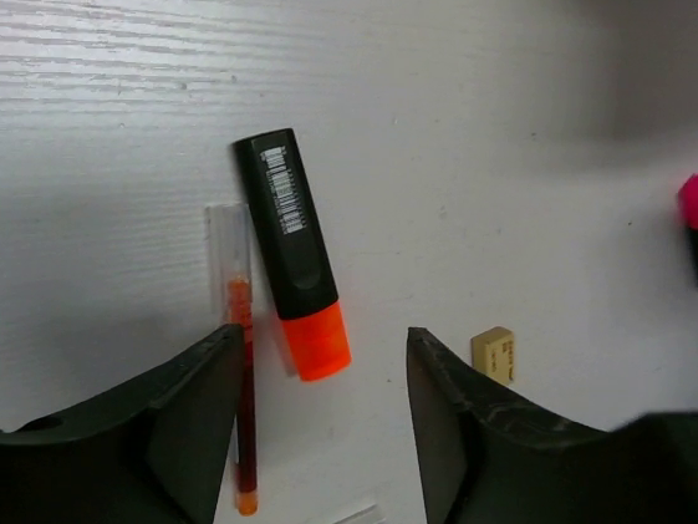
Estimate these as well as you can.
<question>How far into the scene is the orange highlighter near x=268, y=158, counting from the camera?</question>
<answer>About 7.2 inches.</answer>
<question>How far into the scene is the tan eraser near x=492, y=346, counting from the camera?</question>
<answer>About 10.6 inches.</answer>
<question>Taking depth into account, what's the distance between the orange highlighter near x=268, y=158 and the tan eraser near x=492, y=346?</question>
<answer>About 6.4 inches.</answer>
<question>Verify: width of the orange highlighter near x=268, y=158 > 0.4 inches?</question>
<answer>Yes.</answer>
